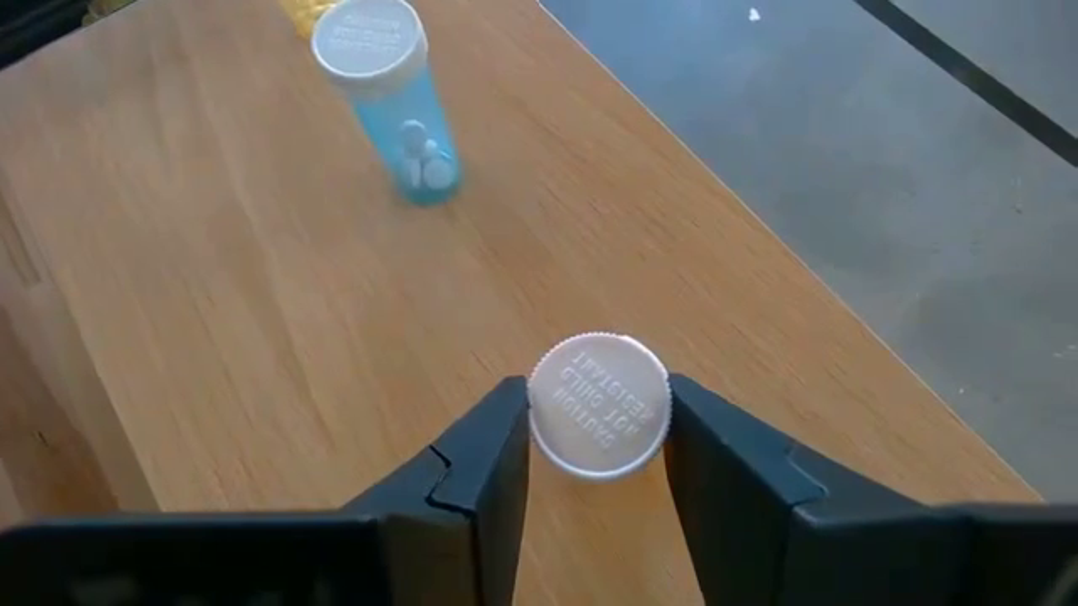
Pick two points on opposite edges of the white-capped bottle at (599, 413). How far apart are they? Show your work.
Physical span ≈ 2.6 cm
Edges: (599, 332), (599, 478)
Span in the image = 478 - 332 = 146 px
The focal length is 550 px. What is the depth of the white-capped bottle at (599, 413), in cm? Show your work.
Depth = focal length · physical span / span in the image = 550 · 2.6 / 146 = 9.8 cm
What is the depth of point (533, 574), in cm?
14.3
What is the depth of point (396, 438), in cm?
15.6
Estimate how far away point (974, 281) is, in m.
1.177
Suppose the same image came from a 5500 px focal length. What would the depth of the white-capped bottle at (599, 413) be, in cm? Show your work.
Depth = focal length · physical span / span in the image = 5500 · 2.6 / 146 = 97.9 cm
